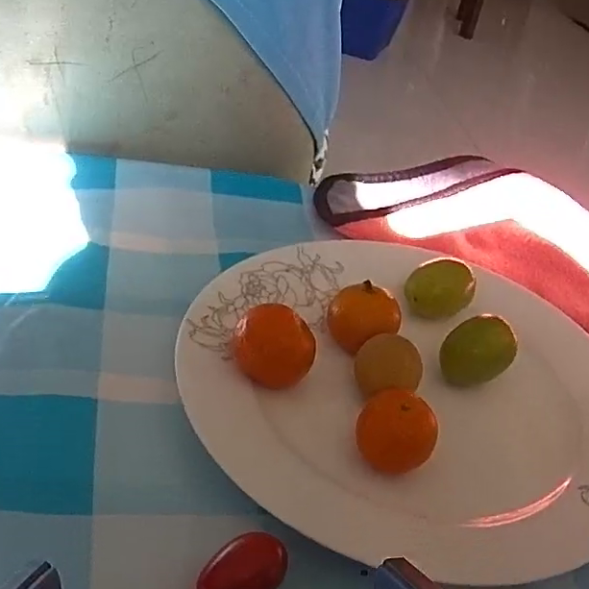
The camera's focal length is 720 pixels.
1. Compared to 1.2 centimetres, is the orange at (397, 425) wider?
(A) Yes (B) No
A
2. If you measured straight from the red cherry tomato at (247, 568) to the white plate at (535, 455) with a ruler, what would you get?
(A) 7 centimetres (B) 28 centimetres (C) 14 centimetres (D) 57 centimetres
C
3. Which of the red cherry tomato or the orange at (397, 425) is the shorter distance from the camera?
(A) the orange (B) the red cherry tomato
B
